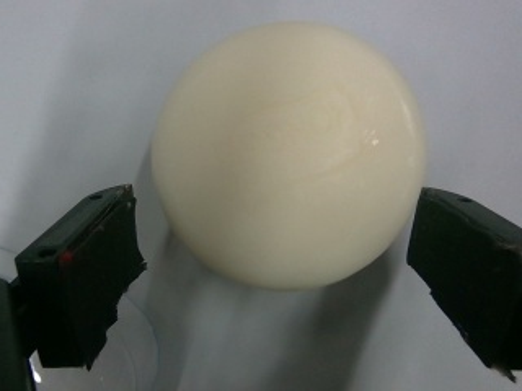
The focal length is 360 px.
A gripper closing on the cream-white ball needs an opening of about 6.2 centimeters.
Seen from the camera, the cream-white ball lies at a depth of 7.9 centimeters.
